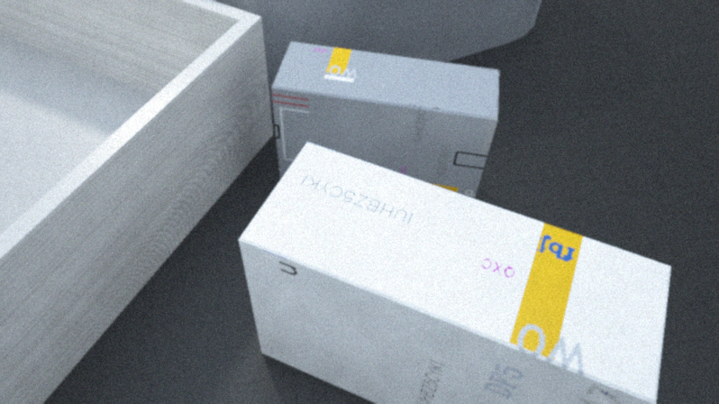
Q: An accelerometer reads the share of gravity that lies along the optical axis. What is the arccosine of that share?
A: 39°.
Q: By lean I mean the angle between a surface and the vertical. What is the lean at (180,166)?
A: 0°.
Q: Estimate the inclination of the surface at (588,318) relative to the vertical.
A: 90°.
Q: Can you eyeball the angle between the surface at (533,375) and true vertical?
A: 0°.
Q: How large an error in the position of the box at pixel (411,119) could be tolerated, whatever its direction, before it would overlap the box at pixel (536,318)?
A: 3.9 cm.
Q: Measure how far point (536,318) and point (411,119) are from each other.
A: 10.9 cm.
